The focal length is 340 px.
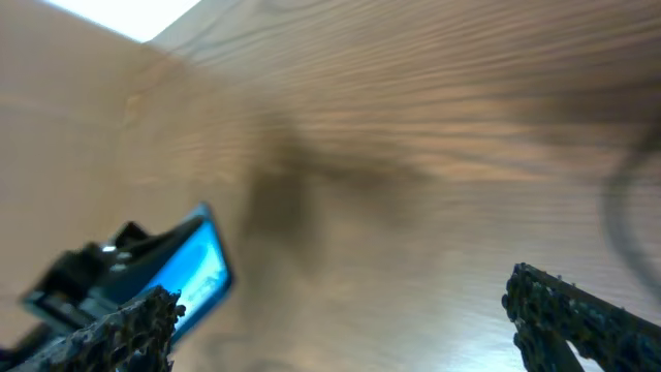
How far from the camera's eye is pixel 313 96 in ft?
1.22

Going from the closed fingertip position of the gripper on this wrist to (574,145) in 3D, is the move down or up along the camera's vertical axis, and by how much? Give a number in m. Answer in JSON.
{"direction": "up", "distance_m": 0.058}

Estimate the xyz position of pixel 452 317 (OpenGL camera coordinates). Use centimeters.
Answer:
(8.7, -9.2, -23.0)

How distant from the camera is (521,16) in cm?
23.4

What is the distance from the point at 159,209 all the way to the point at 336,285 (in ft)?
1.45

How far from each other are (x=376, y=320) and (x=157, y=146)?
23.11 inches

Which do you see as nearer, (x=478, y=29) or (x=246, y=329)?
(x=478, y=29)

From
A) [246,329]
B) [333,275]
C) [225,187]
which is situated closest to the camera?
[333,275]

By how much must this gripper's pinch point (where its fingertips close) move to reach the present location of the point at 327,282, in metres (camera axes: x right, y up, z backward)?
(0.001, -0.057, -0.217)

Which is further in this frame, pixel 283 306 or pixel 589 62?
pixel 283 306

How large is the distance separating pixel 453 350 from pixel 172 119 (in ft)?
2.01

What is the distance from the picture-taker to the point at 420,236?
0.26 m

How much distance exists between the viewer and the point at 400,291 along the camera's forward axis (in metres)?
0.26

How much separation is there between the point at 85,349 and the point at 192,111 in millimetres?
576

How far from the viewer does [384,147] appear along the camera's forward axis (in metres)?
0.30

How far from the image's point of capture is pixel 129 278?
0.732 ft

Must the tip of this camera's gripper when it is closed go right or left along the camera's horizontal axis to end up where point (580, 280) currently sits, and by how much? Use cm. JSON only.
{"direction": "right", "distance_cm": 14.3}

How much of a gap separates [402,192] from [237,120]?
0.962 feet

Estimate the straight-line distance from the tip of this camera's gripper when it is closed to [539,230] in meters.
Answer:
0.17

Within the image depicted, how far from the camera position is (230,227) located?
1.434ft

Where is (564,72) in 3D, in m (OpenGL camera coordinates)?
(0.150, 0.070, -0.209)

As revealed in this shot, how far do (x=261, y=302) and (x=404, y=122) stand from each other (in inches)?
9.62

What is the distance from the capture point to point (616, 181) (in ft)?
0.60

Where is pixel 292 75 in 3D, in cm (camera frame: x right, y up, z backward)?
(-4.2, 13.1, -40.5)

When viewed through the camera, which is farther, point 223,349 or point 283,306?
point 223,349

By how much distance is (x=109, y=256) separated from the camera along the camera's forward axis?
25.5 centimetres

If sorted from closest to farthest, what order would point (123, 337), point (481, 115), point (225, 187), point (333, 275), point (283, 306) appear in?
point (123, 337) → point (481, 115) → point (333, 275) → point (283, 306) → point (225, 187)
